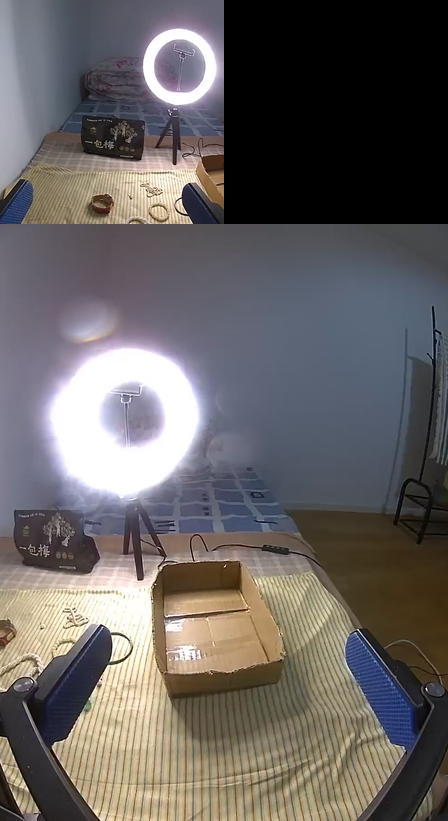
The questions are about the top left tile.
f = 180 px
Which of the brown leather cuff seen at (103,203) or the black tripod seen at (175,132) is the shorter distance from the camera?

the brown leather cuff

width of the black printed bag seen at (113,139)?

around 0.148 meters

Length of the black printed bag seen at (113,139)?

around 0.238 meters

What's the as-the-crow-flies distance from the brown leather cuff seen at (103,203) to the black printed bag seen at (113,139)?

around 0.254 meters

